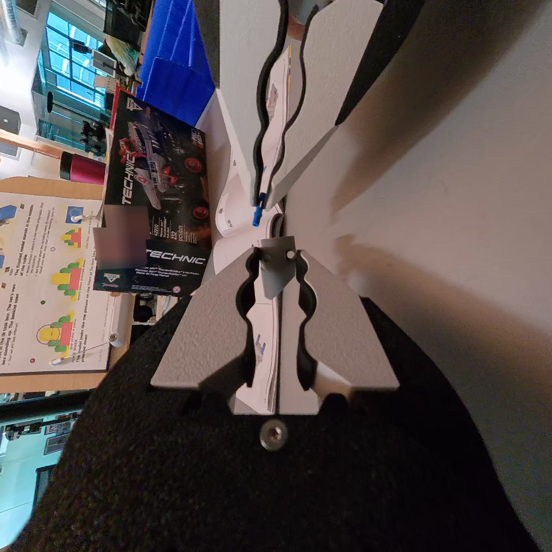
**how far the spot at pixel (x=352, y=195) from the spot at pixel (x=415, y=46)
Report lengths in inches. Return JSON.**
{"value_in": 3.7}

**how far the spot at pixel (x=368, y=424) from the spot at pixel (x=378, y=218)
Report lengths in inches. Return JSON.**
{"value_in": 5.2}

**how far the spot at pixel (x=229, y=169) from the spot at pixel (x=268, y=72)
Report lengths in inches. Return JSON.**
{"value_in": 9.6}

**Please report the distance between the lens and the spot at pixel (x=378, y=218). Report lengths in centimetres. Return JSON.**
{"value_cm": 15.3}

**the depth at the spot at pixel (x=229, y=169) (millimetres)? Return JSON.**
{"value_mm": 339}

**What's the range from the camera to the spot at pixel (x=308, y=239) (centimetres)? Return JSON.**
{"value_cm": 20.0}

